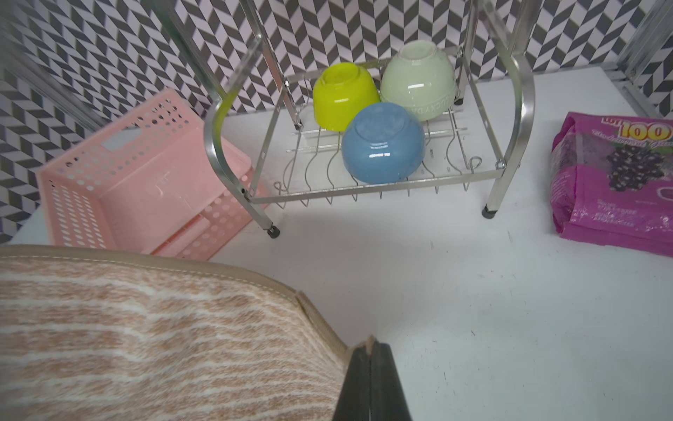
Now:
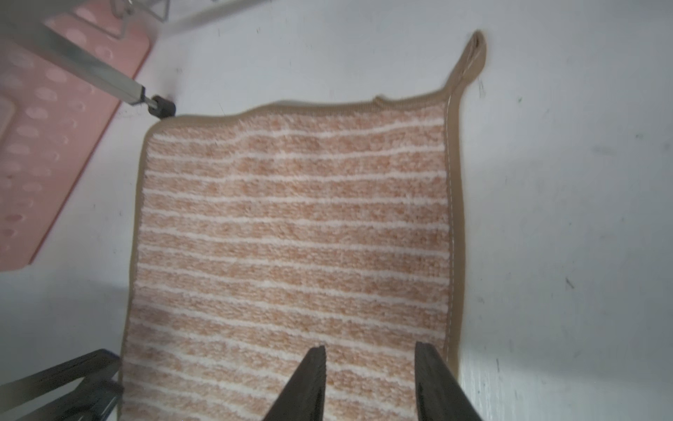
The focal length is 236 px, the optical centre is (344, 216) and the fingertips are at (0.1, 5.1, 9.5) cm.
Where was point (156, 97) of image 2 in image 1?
[273, 226]
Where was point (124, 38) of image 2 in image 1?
[256, 195]
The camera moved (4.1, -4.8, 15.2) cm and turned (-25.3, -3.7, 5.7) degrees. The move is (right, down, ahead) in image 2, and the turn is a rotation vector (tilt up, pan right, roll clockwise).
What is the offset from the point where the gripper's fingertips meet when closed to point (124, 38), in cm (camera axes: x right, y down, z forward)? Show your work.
Same point in image 1: (256, 195)
Lens distortion: small
With the camera's turn undone = (256, 195) rotated by (25.3, 3.7, -5.7) degrees = (255, 90)
Parallax in x = 255 - 124 = 131 px
Pixels from centre = 255 - 344 = -89 px
Depth = (focal length × move right - pixels from centre × move ahead) / parallax = (236 × 4.1 - (-89) × 15.2) / 131 = (967.6 - (-1352.8)) / 131 = 2320.4 / 131 = 17.7 cm
Right of the camera ≈ -16.6 cm
Down from the camera ≈ -12.5 cm
From the fingertips = (right, down, depth) - fingertips = (-16.6, -12.5, 17.7) - (0.1, 5.1, 9.5) = (-16.7, -17.6, 8.2) cm
Between the fingers? no
